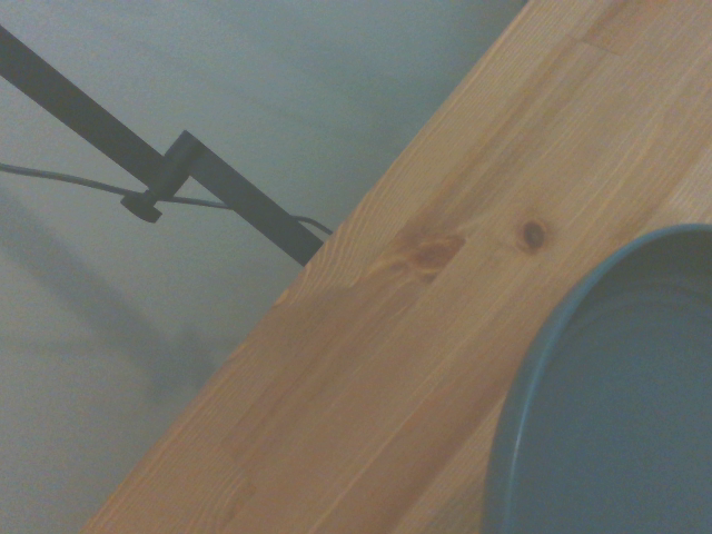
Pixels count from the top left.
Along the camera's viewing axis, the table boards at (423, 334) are 409 mm out.
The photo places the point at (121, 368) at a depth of 814 mm.
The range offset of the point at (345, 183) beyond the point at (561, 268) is 506 mm.
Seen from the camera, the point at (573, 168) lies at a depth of 413 mm.
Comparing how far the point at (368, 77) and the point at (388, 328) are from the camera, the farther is the point at (368, 77).
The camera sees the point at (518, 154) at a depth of 433 mm.
